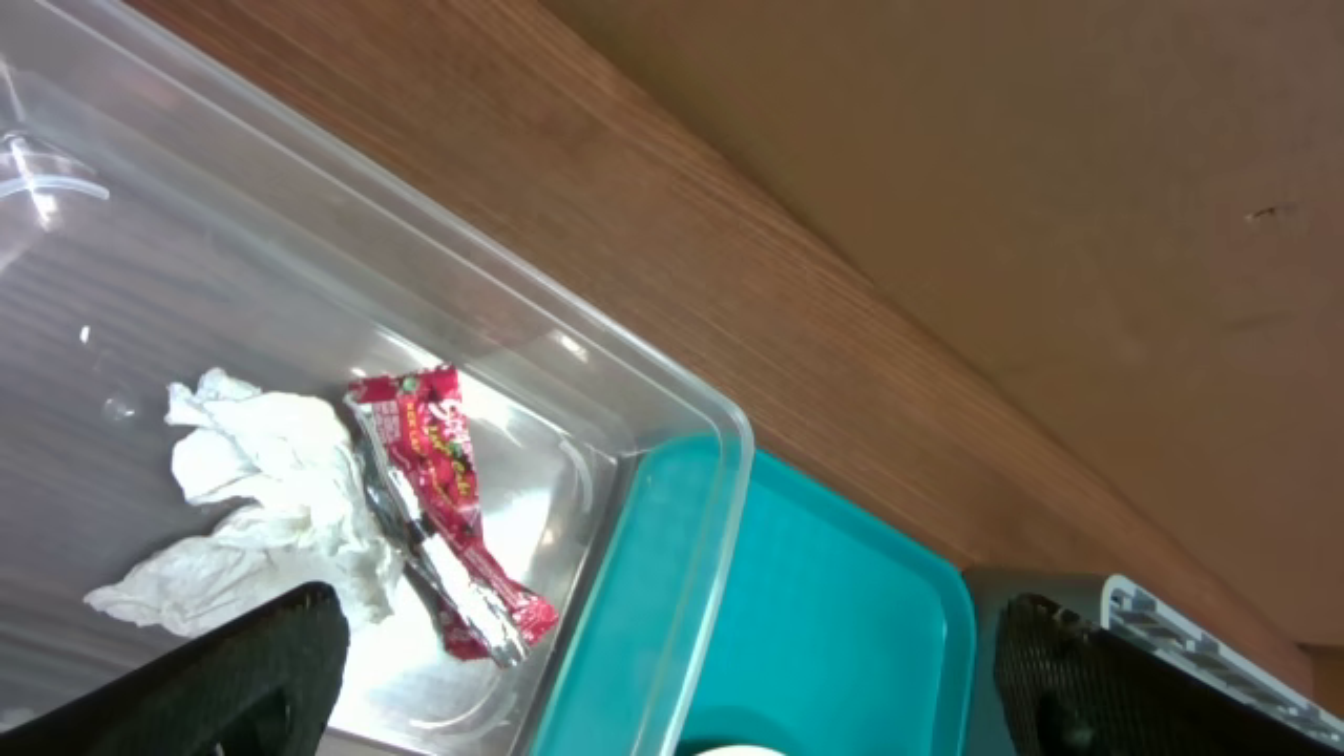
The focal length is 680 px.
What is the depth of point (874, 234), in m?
0.494
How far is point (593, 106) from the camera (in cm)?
42.4
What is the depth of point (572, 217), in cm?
40.0
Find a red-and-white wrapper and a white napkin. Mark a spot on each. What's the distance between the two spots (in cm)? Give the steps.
Red-and-white wrapper: at (496, 618), depth: about 28.1 cm
White napkin: at (263, 452), depth: about 26.9 cm
Difference in the image plane: about 11.4 cm
Depth difference = 28.1 - 26.9 = 1.2 cm
Total distance = sqrt(difference in the image plane^2 + depth difference^2) = sqrt(11.4^2 + 1.2^2) = 11.5 cm
